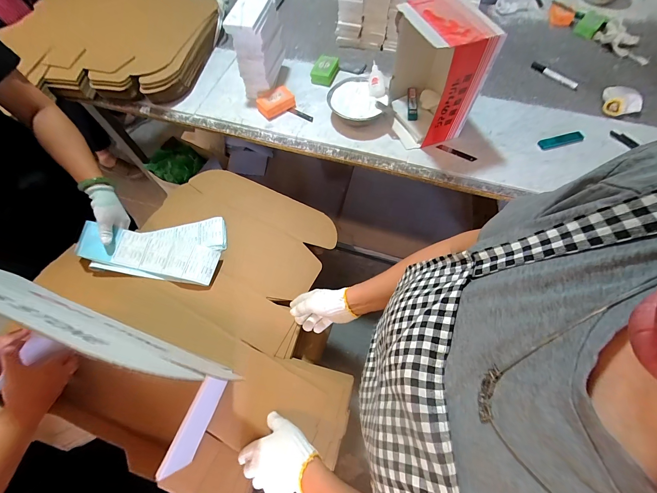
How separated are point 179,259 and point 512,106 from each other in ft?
3.187

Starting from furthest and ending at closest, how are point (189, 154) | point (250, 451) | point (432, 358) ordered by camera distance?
point (189, 154) → point (250, 451) → point (432, 358)

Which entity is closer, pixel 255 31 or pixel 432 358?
pixel 432 358

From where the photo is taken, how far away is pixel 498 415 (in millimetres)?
188

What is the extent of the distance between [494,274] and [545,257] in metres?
0.037

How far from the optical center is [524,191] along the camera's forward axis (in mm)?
677

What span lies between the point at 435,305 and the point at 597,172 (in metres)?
0.161

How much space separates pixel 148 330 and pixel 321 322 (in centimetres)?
36.8

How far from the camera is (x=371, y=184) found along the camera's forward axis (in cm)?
125.3

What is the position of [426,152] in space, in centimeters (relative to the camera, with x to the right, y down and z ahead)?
(24.9, -23.8, 72.7)

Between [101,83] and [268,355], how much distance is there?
87.7cm

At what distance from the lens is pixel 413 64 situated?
684 millimetres

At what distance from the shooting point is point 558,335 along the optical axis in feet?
0.589

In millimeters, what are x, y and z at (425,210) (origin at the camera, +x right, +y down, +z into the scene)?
(432, -163, 1284)

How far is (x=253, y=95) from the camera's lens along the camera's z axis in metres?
0.838

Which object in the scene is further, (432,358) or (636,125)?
(636,125)

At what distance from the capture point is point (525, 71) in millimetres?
877

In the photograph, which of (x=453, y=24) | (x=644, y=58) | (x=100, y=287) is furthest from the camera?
(x=644, y=58)

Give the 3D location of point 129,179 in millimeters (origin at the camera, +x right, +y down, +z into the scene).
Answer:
(-1204, -404, 1738)

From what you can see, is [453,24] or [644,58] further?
[644,58]

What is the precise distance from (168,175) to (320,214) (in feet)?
2.881

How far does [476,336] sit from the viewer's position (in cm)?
22.3

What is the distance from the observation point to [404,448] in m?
0.229
